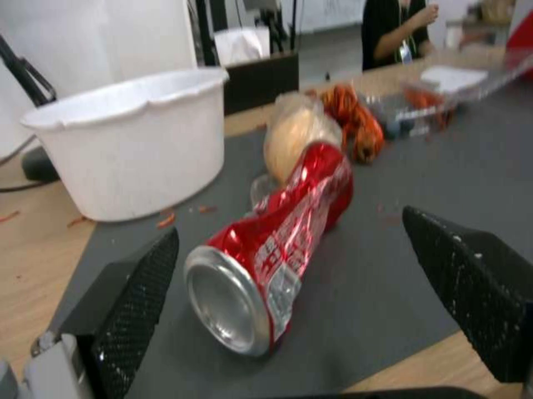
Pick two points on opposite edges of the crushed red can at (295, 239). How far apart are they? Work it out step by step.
Physical size ≈ 13.5 cm
Edge pixels: (203, 324), (352, 189)
Apparent size = √((352 - 203)² + (324 - 189)²) = 201 px
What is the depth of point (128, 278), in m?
0.08
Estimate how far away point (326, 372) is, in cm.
14.2
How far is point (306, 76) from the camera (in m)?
2.75
